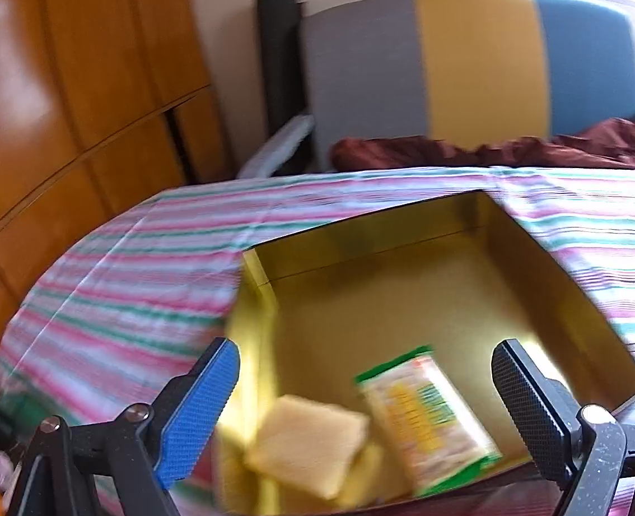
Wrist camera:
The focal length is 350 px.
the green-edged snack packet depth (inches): 7.5
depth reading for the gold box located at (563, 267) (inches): 8.7
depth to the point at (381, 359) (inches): 10.6
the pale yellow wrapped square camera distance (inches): 7.4
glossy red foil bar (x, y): Can't see any glossy red foil bar.
